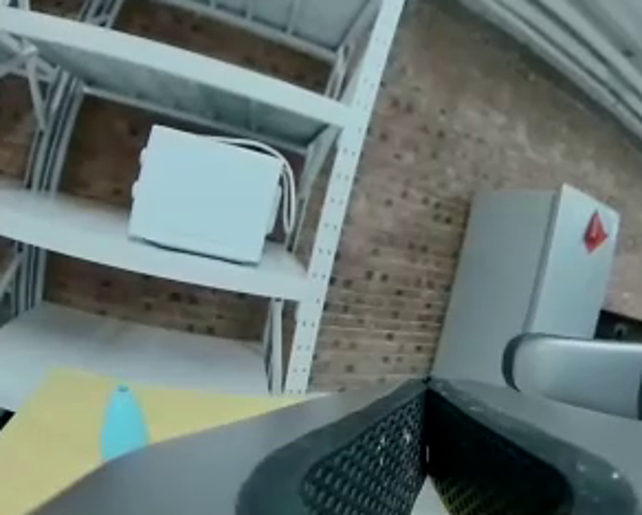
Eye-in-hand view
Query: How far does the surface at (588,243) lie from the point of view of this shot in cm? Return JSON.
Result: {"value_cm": 108}
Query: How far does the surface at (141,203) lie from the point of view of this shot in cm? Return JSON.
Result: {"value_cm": 72}
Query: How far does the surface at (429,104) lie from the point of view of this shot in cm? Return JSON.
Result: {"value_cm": 148}
